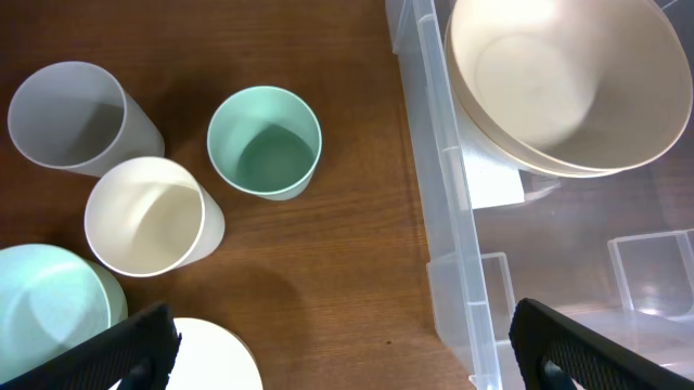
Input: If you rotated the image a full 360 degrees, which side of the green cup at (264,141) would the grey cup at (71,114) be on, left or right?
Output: left
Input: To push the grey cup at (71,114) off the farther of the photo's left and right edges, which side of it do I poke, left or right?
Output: left
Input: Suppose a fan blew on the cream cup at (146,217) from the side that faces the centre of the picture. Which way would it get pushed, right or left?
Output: left
